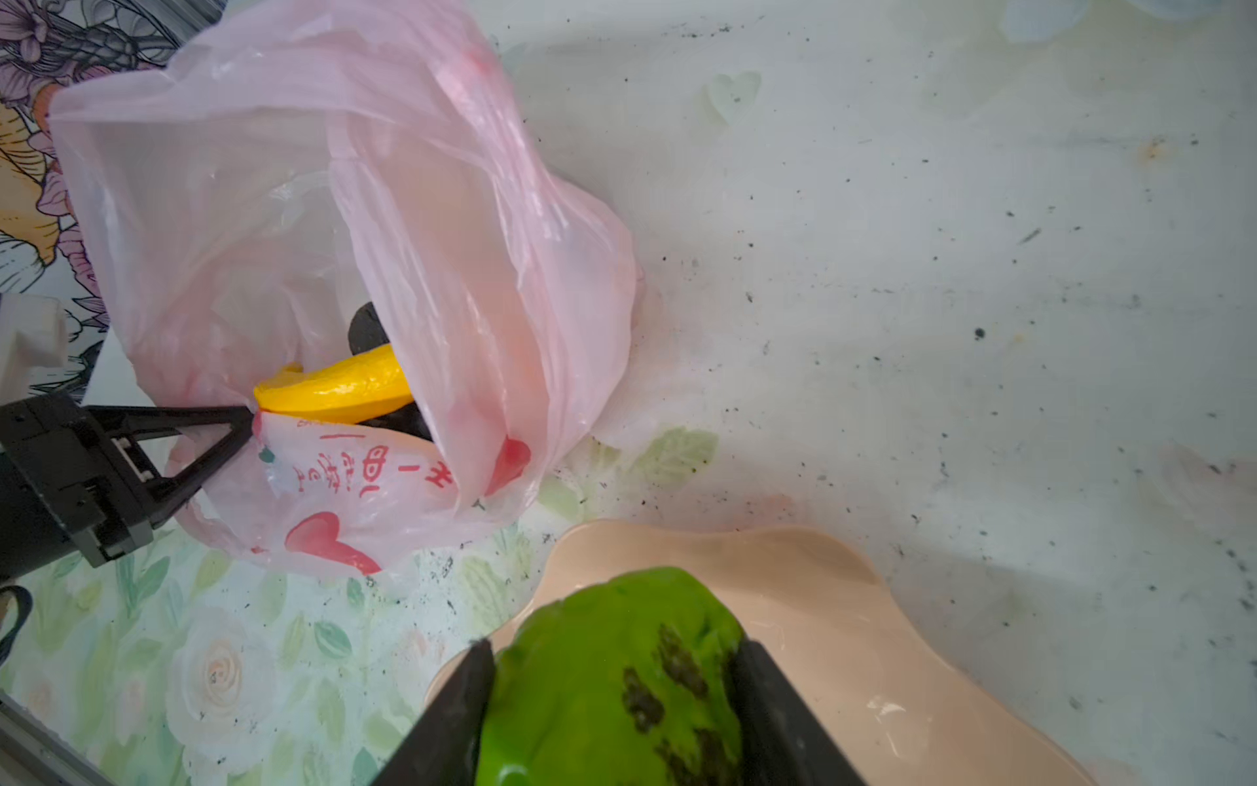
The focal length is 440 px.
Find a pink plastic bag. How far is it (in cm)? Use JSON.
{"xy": [382, 175], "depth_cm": 15.1}
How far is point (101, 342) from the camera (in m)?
0.492
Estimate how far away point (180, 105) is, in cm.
17.7
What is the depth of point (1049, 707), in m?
0.184
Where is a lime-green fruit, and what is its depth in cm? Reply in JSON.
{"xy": [609, 705], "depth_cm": 7.1}
